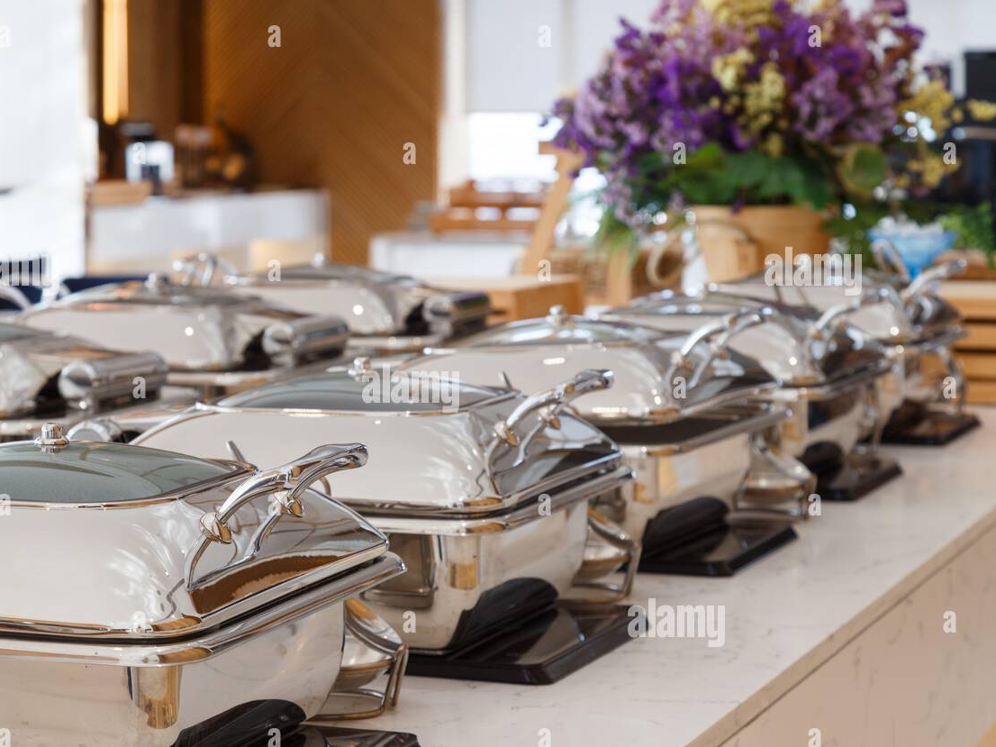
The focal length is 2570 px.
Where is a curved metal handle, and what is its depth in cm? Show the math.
Location: (285, 484)
Edges: (201, 526), (364, 445)
Apparent size = √((364 - 201)² + (526 - 445)²) = 182 px
True size ≈ 14.0 cm
Depth = focal length × true size / apparent size = 2570 × 14.0 / 182 = 197.7 cm
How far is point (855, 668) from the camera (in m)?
2.646
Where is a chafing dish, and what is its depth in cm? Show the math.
Location: (441, 486)
Edges: (76, 429), (633, 556)
Apparent size = √((633 - 76)² + (556 - 429)²) = 571 px
True size ≈ 52.4 cm
Depth = focal length × true size / apparent size = 2570 × 52.4 / 571 = 235.8 cm
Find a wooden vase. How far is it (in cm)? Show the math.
Location: (755, 237)
Edges: (700, 244), (823, 229)
Apparent size = √((823 - 700)² + (244 - 229)²) = 124 px
True size ≈ 19.7 cm
Depth = focal length × true size / apparent size = 2570 × 19.7 / 124 = 408.3 cm
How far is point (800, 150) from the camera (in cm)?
399.5
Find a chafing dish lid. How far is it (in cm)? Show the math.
Location: (417, 441)
Edges: (153, 431), (628, 472)
Apparent size = √((628 - 153)² + (472 - 431)²) = 477 px
True size ≈ 43.4 cm
Depth = focal length × true size / apparent size = 2570 × 43.4 / 477 = 233.8 cm
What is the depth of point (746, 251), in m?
4.087
